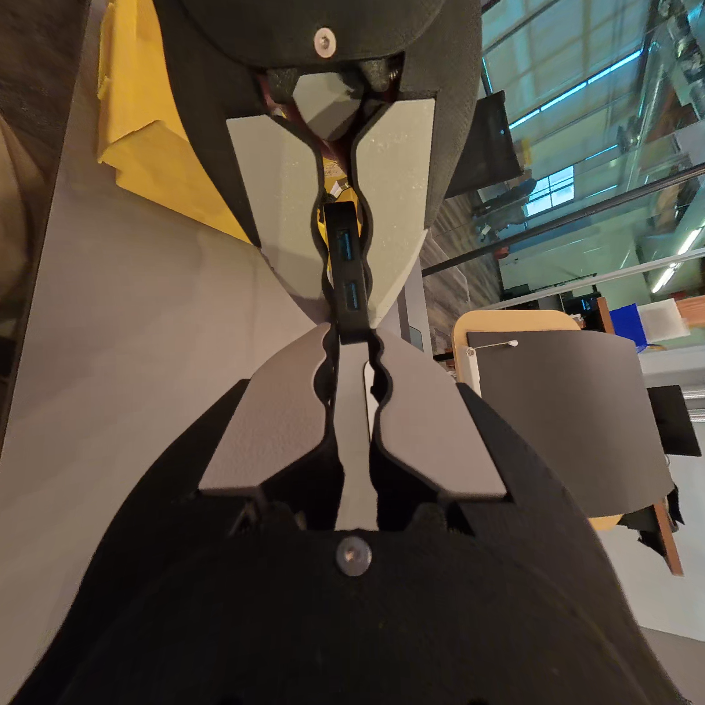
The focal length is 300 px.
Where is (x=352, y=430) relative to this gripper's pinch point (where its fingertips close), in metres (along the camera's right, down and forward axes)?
(-0.001, 0.134, 0.325)

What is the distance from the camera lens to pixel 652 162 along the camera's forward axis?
369.2 centimetres

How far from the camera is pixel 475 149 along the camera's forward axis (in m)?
1.187

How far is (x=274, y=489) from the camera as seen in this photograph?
0.208ft

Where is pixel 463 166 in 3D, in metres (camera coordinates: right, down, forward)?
(0.443, -0.741, 1.180)

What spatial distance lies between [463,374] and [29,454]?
463 millimetres

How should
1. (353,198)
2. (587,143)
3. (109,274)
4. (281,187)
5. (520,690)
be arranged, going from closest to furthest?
1. (520,690)
2. (281,187)
3. (109,274)
4. (353,198)
5. (587,143)

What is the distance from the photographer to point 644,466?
19.54 inches

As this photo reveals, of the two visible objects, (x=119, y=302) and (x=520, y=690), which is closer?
(x=520, y=690)

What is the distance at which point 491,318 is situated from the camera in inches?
19.48

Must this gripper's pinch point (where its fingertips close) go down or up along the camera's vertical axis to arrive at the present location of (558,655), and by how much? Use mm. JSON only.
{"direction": "down", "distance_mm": 51}

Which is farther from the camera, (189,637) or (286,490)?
(286,490)

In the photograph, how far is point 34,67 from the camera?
2.643 ft

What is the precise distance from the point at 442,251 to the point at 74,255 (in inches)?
152.68

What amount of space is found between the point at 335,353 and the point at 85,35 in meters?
0.404

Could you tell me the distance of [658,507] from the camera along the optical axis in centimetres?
124.0

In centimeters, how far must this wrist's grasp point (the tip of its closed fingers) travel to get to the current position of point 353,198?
38.3

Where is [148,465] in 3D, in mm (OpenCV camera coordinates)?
(-168, 92, 243)

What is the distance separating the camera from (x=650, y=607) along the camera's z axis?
10.574 ft

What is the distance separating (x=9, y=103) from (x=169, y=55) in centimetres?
119.2

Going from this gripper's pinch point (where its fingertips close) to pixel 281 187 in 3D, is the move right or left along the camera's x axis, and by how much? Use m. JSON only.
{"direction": "left", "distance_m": 0.026}

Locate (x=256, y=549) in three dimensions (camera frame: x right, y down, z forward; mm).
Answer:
(-16, 33, 50)

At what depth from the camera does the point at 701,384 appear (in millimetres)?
3200

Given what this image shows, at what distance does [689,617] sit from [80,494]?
5.351 meters

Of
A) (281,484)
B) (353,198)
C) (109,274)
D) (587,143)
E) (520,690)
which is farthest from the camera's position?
(587,143)

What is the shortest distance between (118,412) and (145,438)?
2.9 cm

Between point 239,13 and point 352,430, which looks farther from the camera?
point 352,430
